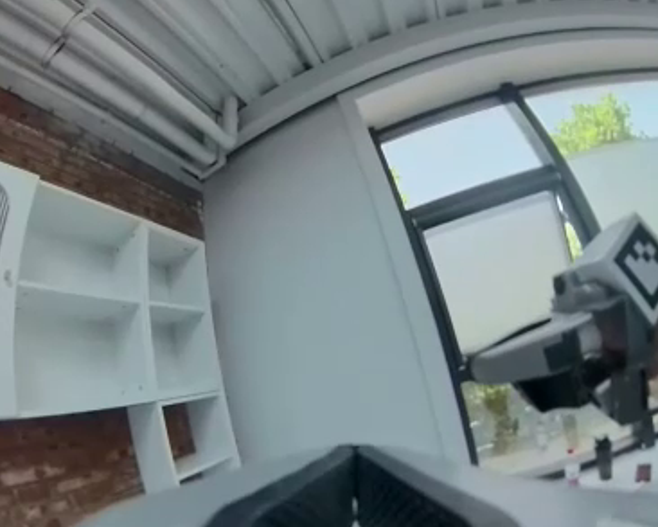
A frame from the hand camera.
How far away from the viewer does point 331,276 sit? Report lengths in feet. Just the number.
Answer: 4.1
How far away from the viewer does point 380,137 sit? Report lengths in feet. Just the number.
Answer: 5.6
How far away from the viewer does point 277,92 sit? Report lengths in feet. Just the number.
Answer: 5.1
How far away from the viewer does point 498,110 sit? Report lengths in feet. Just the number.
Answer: 5.0
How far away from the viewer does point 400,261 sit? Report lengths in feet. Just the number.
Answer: 3.7
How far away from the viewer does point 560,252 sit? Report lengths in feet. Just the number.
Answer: 4.0
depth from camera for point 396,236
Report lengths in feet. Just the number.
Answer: 3.8
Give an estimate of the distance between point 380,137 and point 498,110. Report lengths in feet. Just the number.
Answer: 2.6
